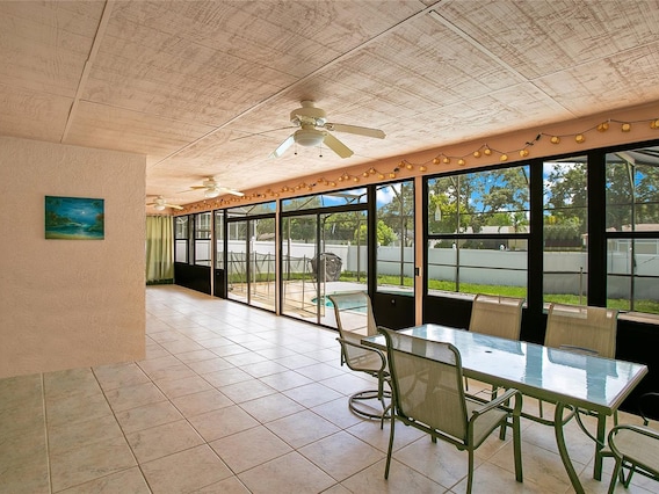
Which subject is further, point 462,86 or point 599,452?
point 462,86

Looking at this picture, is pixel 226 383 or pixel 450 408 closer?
pixel 450 408

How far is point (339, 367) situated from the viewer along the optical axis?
13.9 ft

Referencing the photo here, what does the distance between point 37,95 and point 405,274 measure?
4.15m

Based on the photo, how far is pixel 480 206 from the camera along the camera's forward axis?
4219mm

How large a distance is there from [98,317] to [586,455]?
4.87 m

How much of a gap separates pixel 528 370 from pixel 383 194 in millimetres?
3404

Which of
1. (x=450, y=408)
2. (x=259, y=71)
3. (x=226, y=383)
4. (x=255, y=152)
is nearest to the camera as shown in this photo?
(x=450, y=408)

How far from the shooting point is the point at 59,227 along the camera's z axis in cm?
413

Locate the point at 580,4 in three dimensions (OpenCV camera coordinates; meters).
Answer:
(1.17, -1.13, 1.72)

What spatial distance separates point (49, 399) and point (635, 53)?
5189 millimetres

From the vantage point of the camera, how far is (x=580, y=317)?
2792 millimetres

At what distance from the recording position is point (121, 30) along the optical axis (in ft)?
6.28

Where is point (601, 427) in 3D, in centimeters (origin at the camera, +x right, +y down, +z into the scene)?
(155, 103, 210)

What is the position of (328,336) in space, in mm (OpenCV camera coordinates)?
(-8, 1384, 5688)

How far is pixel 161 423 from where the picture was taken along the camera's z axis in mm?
2950

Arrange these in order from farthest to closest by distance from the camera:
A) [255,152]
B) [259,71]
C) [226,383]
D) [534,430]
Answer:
[255,152] → [226,383] → [534,430] → [259,71]

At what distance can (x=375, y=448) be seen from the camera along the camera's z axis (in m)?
2.60

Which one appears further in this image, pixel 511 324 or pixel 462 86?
pixel 511 324

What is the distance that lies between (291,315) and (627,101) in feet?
18.9

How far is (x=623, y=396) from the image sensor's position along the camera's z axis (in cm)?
188

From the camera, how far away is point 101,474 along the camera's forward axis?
231 cm

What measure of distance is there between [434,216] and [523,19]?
2.90 metres
